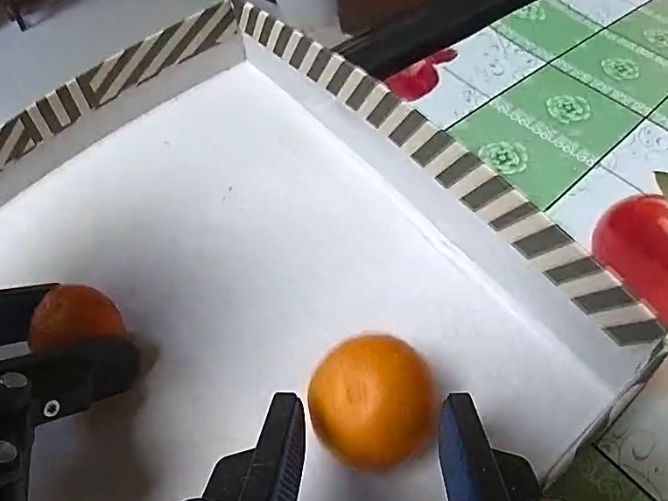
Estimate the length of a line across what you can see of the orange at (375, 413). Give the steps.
Physical size ≈ 3.3 cm
Endpoints: (351, 338), (393, 465)
Size in the image = sqrt((393 - 351)^2 + (465 - 338)^2) = 134 px
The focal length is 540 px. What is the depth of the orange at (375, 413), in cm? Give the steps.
Depth = focal length * physical size / size in the image = 540 * 3.3 / 134 = 13.3 cm
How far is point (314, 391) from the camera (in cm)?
13.1
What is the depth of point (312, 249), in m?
0.183
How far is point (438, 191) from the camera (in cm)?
17.4
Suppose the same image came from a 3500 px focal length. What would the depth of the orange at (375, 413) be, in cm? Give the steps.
Depth = focal length * physical size / size in the image = 3500 * 3.3 / 134 = 86.2 cm
